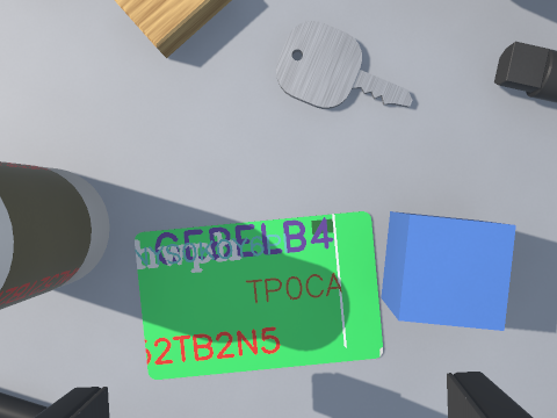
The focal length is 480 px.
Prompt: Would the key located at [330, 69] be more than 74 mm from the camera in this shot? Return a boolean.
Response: True

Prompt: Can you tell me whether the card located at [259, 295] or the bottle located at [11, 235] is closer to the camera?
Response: The bottle.

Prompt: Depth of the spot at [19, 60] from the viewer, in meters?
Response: ~0.177 m.

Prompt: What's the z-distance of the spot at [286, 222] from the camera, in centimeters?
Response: ~17.3 cm.

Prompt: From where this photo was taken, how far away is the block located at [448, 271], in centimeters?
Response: ~13.9 cm.

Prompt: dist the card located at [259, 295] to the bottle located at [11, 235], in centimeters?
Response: ~8.3 cm.

